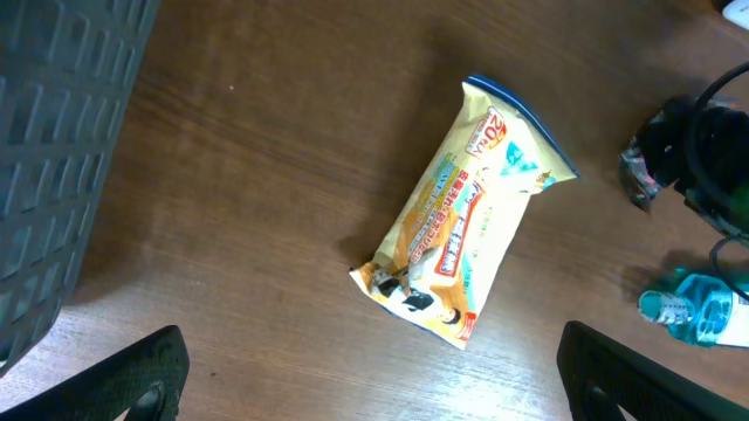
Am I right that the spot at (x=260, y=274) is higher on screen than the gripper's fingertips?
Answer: Yes.
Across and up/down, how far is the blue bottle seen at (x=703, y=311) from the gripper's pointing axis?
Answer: Shift 13 in to the right and 7 in down.
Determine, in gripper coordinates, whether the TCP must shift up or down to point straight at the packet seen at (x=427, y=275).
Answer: In the tool frame, the vertical direction toward the packet seen at (x=427, y=275) is down.
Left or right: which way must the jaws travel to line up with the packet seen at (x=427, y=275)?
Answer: Right, I think.
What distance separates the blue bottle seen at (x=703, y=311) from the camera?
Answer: 14 in from the camera.
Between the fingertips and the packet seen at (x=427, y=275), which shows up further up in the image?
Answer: The packet seen at (x=427, y=275) is further up in the image.
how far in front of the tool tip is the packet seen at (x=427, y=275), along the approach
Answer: Estimated 7 in.
